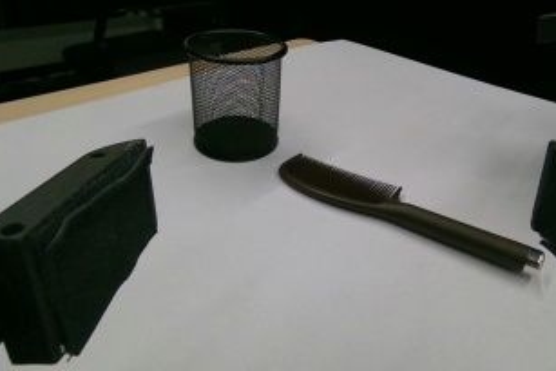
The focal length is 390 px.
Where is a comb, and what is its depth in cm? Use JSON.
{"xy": [397, 209], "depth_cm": 30.7}
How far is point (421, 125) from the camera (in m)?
0.467
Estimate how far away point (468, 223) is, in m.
0.319
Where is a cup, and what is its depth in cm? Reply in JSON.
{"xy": [236, 95], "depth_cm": 33.0}
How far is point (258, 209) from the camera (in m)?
0.311
